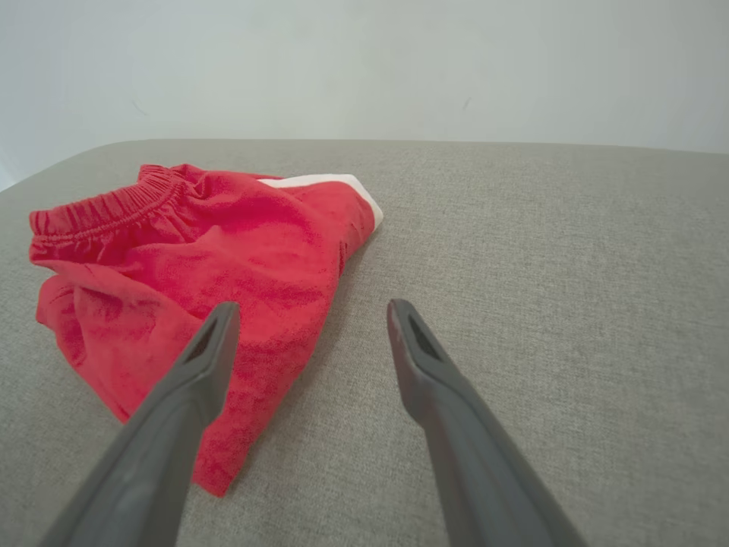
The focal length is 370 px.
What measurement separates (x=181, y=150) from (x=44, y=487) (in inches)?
16.17

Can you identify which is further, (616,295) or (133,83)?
(133,83)

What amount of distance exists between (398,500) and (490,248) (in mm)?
151

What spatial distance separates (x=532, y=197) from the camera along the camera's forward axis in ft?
0.900

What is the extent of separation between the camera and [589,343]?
0.172 metres

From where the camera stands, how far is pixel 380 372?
0.167m

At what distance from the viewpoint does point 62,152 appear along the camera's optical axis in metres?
0.790

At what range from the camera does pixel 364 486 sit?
0.435ft

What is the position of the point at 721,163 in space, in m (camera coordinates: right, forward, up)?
(0.270, 0.304, 0.083)

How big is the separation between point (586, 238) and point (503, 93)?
0.356 m

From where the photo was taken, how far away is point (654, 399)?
0.150 m

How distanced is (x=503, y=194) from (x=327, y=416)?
0.205 m

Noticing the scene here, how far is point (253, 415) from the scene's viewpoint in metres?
0.141

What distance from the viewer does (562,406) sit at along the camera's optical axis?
0.151 metres

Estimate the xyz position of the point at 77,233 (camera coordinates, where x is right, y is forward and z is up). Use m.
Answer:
(-0.140, 0.170, 0.020)

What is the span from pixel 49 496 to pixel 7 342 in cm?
12.2

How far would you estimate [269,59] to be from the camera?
0.575m

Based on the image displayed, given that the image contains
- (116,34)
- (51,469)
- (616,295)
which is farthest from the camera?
(116,34)

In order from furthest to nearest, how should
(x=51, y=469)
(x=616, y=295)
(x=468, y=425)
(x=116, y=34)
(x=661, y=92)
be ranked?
(x=116, y=34) > (x=661, y=92) > (x=616, y=295) > (x=51, y=469) > (x=468, y=425)

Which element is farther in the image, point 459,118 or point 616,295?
point 459,118

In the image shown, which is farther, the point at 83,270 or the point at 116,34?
the point at 116,34

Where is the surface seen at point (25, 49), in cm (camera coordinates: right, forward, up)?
(-66.5, 67.6, 44.5)

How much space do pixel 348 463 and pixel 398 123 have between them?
1.723 ft
